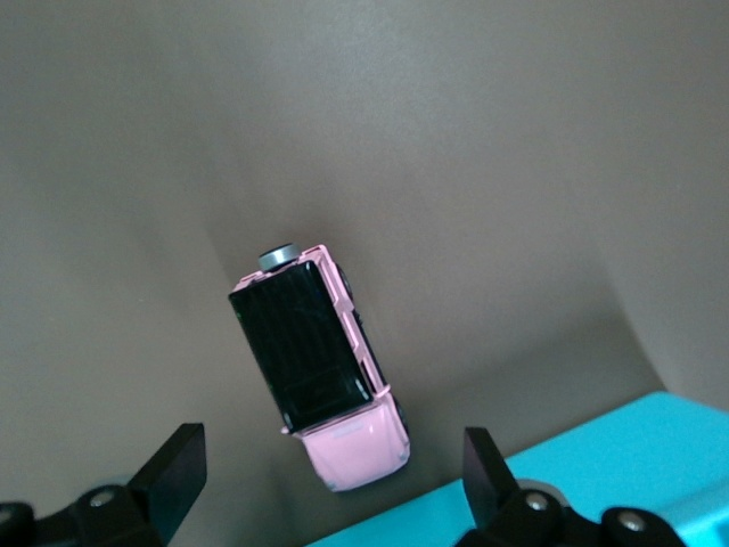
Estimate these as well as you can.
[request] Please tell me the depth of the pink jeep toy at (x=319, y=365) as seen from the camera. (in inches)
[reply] 7.8 inches
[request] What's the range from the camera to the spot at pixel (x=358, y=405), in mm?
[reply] 201 millimetres
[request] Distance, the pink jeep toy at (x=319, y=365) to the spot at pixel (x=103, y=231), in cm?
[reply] 15.0 centimetres
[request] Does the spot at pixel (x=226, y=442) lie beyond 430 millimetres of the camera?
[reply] no
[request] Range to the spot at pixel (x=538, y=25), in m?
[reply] 0.236 metres
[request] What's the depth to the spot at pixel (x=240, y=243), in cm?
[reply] 24.6 centimetres
